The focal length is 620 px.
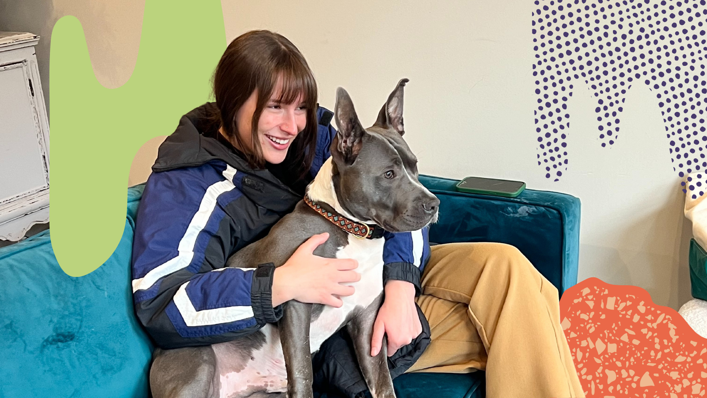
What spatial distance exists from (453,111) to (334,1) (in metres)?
0.66

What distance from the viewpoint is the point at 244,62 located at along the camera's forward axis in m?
1.60

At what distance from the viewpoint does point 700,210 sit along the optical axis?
6.52 ft

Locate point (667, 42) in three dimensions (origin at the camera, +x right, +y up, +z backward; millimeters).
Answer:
(1024, 510, -2041)

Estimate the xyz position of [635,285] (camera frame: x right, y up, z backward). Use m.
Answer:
(1.04, -0.32, -2.30)

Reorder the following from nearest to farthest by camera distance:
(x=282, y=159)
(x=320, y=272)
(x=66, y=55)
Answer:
(x=320, y=272) < (x=282, y=159) < (x=66, y=55)

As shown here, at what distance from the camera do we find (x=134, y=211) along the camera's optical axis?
1682mm

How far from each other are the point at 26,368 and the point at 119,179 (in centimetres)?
52

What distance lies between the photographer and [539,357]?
1.49 meters

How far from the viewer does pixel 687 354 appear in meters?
1.91

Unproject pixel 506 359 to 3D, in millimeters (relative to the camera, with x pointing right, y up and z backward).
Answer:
(377, -396, -1539)

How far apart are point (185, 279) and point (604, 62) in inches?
61.5

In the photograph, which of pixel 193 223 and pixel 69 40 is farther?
pixel 69 40

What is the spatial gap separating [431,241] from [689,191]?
0.87 metres

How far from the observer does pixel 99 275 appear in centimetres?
146

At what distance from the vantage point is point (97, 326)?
1435 millimetres

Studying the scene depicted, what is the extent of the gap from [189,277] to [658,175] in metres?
1.61

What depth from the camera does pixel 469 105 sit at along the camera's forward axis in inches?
93.2

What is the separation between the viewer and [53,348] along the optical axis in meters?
1.36

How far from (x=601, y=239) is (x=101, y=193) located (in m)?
1.72

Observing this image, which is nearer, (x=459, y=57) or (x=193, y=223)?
(x=193, y=223)

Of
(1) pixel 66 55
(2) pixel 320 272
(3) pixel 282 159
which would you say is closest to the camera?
(2) pixel 320 272

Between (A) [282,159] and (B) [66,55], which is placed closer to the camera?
(A) [282,159]
